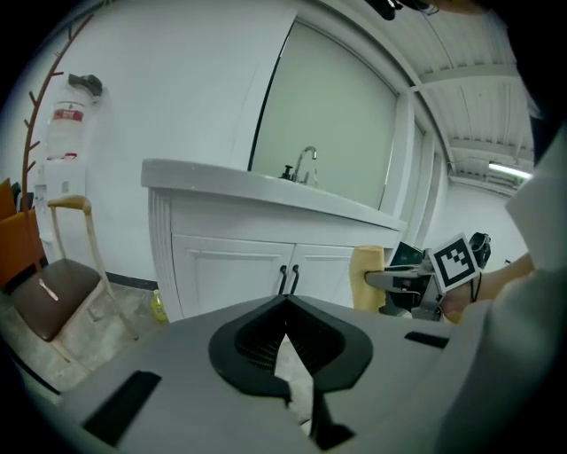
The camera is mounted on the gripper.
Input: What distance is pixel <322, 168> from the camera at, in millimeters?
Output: The camera is 993 mm from pixel <322, 168>.
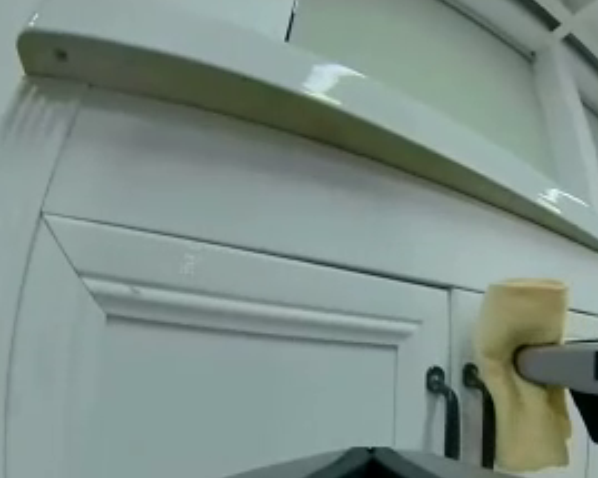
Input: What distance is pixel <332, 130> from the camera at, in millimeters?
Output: The camera is 240 mm from pixel <332, 130>.
